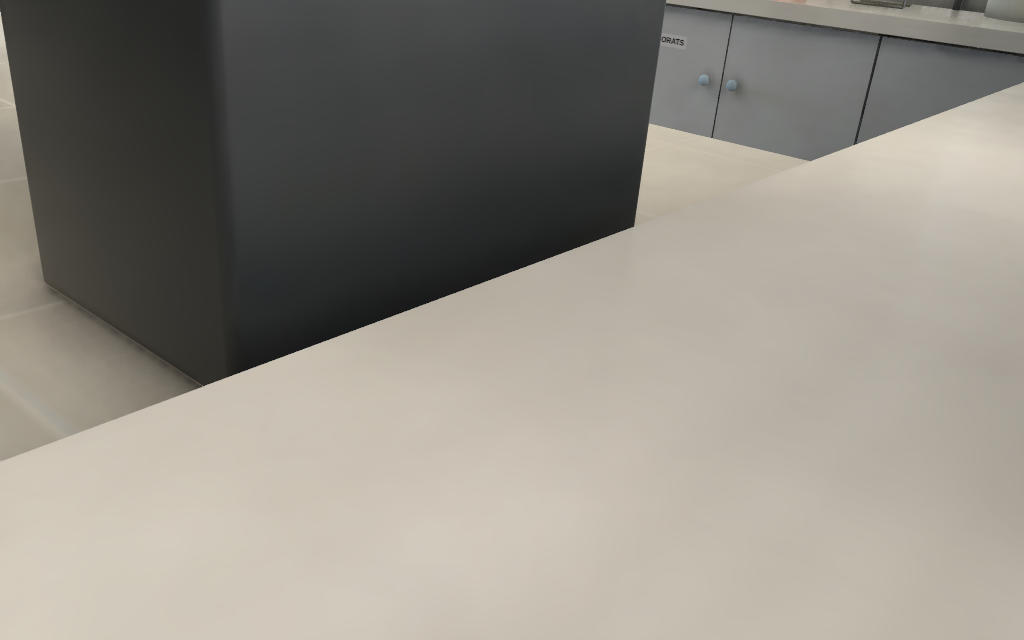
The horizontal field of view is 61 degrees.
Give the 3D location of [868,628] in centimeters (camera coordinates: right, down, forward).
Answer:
(9.2, 8.0, 22.6)

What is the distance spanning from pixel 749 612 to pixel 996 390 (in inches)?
7.53

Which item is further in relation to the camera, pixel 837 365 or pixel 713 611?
pixel 837 365

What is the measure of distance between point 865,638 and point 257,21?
0.996ft

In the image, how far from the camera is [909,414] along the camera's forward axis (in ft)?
1.09

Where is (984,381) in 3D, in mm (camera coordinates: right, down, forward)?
(195, 25, 362)

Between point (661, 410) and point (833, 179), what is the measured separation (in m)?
0.40

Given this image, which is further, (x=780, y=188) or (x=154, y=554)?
(x=780, y=188)

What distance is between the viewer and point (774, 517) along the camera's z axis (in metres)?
0.27

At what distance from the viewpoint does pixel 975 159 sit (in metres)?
0.75

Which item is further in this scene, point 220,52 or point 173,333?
point 173,333

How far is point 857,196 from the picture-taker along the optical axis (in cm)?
61.0

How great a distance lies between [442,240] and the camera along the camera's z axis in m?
0.48

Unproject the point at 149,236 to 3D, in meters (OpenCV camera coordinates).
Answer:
(-0.171, -0.039, 0.414)

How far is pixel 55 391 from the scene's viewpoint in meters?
0.41

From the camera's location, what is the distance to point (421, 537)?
245 mm

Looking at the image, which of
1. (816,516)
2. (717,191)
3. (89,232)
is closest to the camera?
(816,516)

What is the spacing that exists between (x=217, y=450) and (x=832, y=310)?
28.8cm

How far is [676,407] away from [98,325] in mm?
326

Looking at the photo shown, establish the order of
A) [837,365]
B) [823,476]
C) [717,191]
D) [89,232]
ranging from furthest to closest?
1. [717,191]
2. [89,232]
3. [837,365]
4. [823,476]

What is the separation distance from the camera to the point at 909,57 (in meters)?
2.21

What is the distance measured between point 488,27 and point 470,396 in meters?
0.22

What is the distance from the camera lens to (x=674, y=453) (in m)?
0.29
